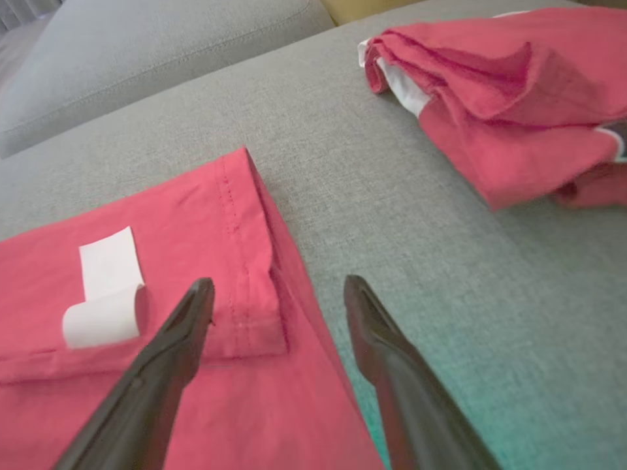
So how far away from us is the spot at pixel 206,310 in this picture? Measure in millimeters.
It's roughly 90 mm from the lens.
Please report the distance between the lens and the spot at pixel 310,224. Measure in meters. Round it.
About 0.15 m from the camera.
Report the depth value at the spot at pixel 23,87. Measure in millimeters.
442 mm.
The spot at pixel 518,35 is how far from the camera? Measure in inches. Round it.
5 in.
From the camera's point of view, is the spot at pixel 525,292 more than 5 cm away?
Yes.
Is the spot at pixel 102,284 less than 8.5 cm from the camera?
No.
